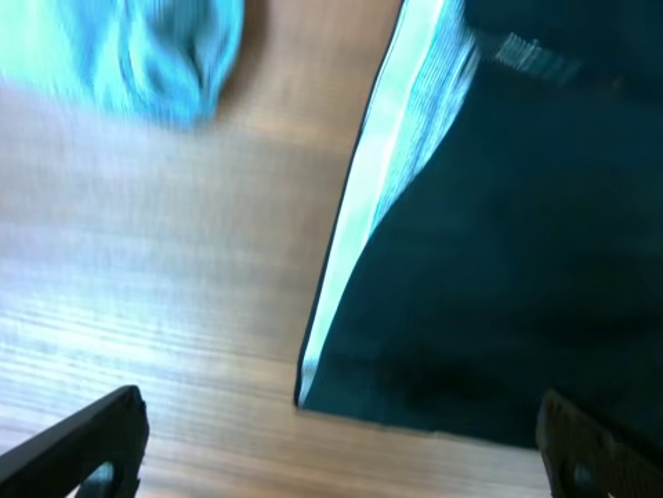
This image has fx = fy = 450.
[request] distance camera the spot at (x=521, y=331)
Roughly is fine.
[reply] roughly 27 cm
[request] Distance of the spot at (x=205, y=448) from the lens? Roughly is fine.
[reply] roughly 30 cm
[request] Quick one: depth of the spot at (x=318, y=370)? Roughly is fine.
[reply] roughly 28 cm
